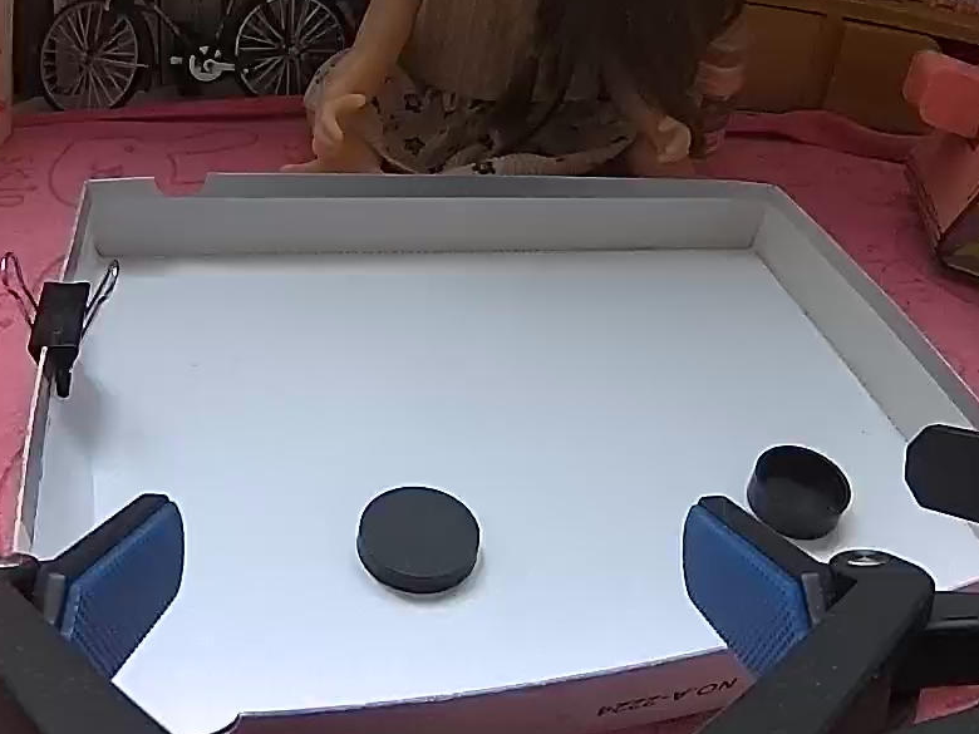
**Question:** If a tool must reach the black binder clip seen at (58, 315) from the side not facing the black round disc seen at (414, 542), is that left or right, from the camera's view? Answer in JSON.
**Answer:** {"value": "left"}

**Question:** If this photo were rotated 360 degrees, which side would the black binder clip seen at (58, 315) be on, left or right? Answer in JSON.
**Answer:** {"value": "left"}

